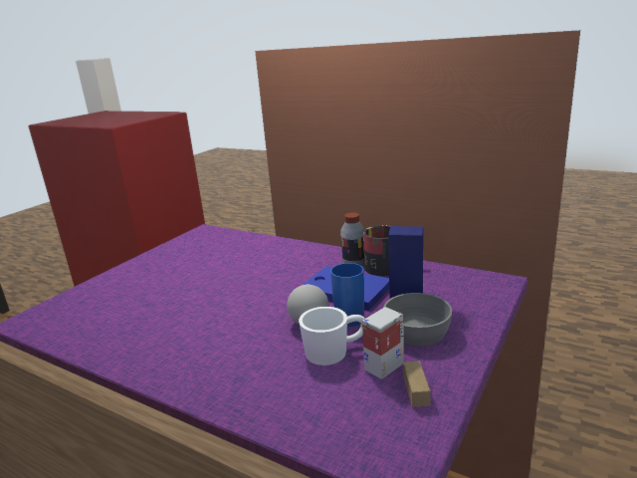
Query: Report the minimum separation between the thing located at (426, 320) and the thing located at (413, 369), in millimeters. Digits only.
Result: 58
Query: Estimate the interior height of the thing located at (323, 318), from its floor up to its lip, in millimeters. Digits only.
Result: 55
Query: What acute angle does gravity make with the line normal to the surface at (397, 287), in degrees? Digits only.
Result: 90
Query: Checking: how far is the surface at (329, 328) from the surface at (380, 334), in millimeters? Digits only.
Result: 131
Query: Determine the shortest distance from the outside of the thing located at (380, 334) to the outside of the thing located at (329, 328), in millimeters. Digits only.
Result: 37
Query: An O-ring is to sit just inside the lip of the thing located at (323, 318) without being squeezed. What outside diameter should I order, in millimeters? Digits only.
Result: 63
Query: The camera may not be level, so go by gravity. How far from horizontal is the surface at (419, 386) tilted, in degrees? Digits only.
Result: 2
